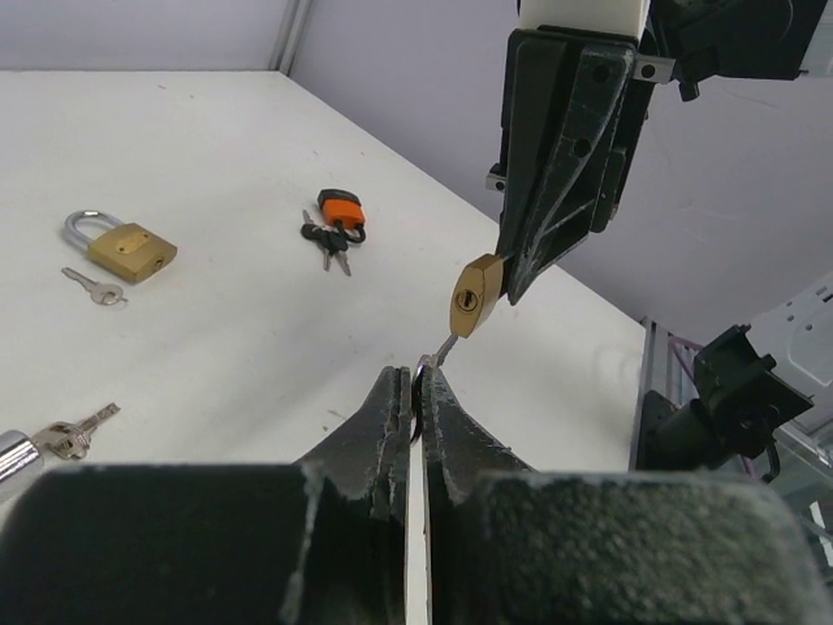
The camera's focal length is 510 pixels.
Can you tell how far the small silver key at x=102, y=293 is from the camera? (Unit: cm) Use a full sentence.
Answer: The distance between the lens and the small silver key at x=102, y=293 is 34.9 centimeters.
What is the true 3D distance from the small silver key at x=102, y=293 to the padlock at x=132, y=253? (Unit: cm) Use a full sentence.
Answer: The Euclidean distance from the small silver key at x=102, y=293 to the padlock at x=132, y=253 measures 3.8 centimeters.
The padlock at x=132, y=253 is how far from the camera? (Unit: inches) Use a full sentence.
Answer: The padlock at x=132, y=253 appears at a camera distance of 14.6 inches.
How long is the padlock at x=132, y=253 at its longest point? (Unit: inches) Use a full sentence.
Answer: The physical length of the padlock at x=132, y=253 comes to roughly 3.0 inches.
